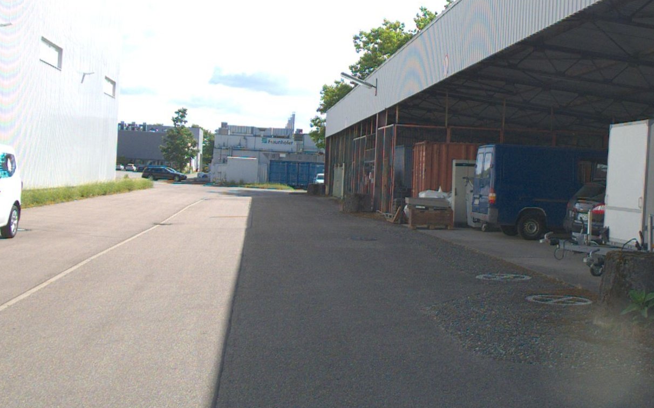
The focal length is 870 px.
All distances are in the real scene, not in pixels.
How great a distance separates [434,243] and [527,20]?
5920mm

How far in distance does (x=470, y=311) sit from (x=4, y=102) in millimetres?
27691

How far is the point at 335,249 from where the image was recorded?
17.7m

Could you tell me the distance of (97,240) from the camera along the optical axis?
1905 cm

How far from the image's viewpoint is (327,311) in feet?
32.1

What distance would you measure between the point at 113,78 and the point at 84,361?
5245 cm

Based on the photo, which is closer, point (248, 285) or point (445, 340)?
point (445, 340)

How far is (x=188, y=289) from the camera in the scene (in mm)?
11564

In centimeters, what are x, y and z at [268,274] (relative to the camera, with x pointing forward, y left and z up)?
(1327, 87, -101)

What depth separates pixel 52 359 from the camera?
7315mm

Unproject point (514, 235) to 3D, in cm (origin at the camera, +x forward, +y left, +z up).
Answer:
(2269, -493, -80)

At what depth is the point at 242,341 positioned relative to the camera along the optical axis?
799 cm

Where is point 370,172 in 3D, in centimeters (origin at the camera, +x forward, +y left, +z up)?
(3933, -197, 138)

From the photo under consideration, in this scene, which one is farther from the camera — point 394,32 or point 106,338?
point 394,32

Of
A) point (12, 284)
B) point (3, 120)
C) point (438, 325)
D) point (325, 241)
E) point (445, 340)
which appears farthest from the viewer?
point (3, 120)

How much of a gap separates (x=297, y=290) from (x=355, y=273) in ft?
7.22

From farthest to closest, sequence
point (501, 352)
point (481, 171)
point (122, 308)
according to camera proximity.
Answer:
point (481, 171) → point (122, 308) → point (501, 352)

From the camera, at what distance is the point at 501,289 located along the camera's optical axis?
12004mm

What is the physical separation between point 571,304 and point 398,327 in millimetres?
2830

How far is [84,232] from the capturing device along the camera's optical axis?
2094 centimetres

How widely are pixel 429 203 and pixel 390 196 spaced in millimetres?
6771

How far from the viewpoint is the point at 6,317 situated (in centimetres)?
933

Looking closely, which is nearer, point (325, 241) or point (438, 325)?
point (438, 325)
